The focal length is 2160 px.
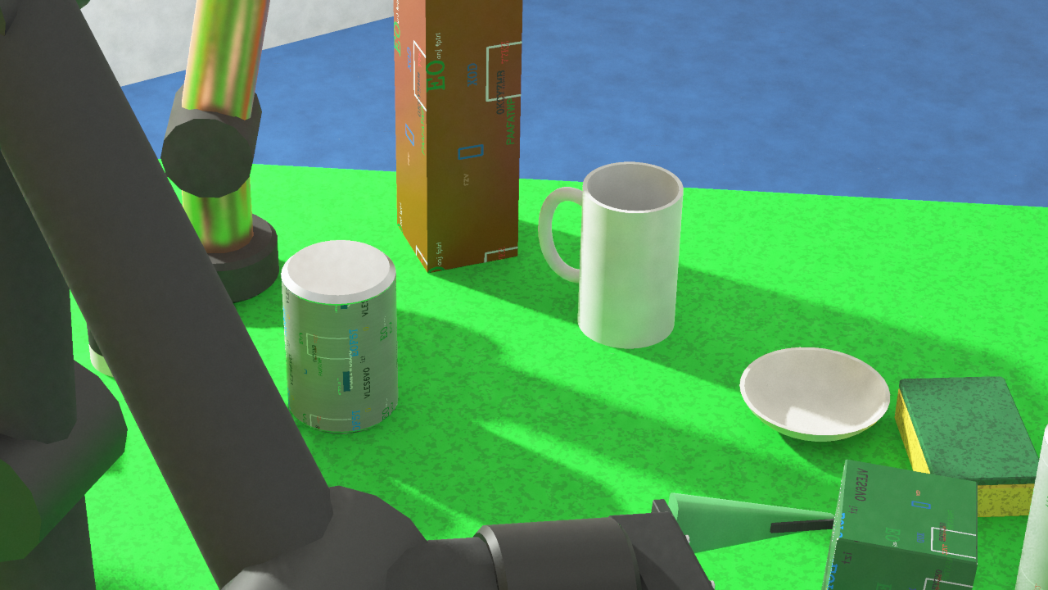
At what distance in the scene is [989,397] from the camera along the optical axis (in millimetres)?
1422

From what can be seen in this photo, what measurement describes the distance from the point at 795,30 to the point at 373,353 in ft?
9.15

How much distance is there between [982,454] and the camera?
1370mm

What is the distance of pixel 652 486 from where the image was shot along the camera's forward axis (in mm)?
1389

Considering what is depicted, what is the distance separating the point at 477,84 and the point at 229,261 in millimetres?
217

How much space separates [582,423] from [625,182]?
18.4cm

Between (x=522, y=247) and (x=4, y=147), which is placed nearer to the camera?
(x=4, y=147)

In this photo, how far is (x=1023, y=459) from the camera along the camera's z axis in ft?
4.49

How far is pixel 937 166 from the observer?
11.971ft

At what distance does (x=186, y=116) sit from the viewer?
4.867ft

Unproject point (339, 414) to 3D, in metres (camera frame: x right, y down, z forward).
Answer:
(-0.121, 0.078, 1.416)

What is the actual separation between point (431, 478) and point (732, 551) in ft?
0.66

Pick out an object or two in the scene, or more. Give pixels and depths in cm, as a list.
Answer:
- sponge [969, 438]: 138.4 cm
- bowl [815, 393]: 147.1 cm

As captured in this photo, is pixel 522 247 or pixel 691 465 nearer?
pixel 691 465

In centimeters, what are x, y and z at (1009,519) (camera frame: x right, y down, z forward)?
(30.8, 14.2, 136.8)

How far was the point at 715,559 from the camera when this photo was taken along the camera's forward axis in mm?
1330

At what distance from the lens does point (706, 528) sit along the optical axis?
37.96 inches

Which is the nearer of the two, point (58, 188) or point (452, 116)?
point (58, 188)
